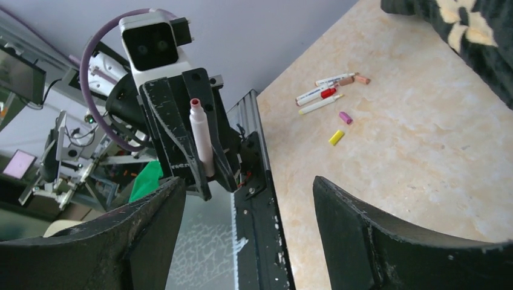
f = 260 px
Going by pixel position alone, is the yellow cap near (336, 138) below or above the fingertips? Above
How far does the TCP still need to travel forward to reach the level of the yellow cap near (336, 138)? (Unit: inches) 9.9 in
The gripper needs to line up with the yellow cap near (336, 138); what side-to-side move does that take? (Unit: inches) Right 6.1 in
